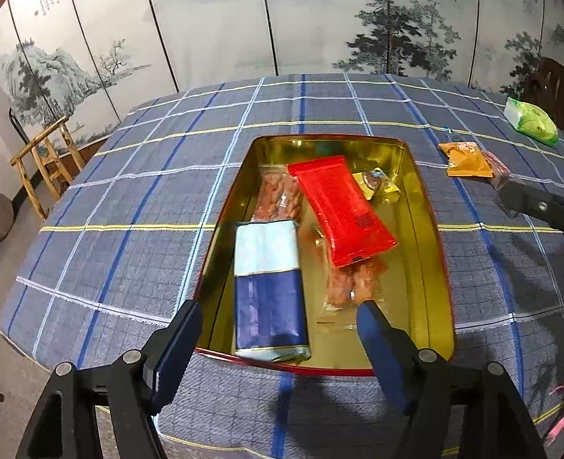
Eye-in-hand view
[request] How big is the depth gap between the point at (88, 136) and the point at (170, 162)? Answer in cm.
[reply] By about 91 centimeters.
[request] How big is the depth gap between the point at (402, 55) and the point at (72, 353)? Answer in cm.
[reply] By about 67 centimeters.
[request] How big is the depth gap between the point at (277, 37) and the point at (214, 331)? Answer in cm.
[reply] By about 69 centimeters.
